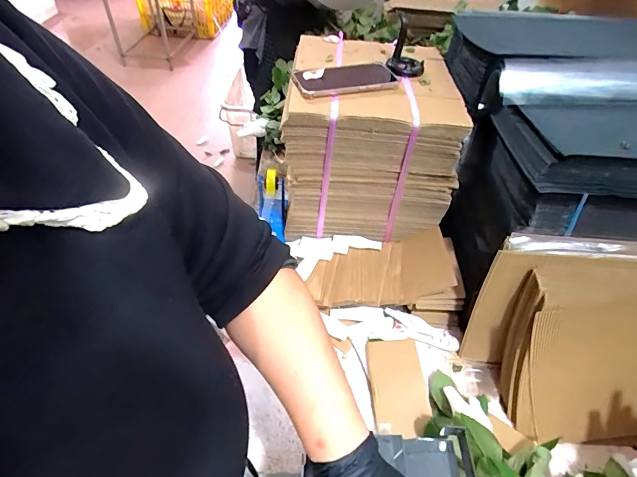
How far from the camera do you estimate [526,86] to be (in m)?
0.612

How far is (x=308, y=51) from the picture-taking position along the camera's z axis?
27.66 inches

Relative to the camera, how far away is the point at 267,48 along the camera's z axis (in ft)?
4.354

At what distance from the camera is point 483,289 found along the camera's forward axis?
56.1 centimetres

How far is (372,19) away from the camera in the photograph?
4.107ft

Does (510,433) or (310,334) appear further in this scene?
(510,433)

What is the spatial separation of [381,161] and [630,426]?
52.2 centimetres

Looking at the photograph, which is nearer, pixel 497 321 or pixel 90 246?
pixel 90 246

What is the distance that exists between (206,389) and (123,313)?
2.25 inches

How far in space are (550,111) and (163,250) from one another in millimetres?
573

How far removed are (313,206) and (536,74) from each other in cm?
41.1

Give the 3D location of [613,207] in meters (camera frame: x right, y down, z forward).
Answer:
(0.375, -0.040, 0.472)

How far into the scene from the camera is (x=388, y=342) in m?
0.594

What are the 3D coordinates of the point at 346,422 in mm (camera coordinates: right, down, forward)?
(23, 155, 312)

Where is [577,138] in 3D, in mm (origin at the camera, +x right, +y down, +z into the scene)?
(412, -160, 589)

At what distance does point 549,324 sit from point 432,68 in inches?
18.47

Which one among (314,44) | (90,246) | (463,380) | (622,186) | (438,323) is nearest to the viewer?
(90,246)

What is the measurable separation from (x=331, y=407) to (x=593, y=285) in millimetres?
413

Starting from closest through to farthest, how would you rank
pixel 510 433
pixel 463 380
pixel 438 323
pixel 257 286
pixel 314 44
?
pixel 257 286 < pixel 510 433 < pixel 463 380 < pixel 438 323 < pixel 314 44

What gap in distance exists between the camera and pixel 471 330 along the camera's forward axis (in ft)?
1.984

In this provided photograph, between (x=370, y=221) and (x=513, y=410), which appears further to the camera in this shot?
(x=370, y=221)

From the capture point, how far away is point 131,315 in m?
0.169

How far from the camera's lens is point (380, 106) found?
0.550 m
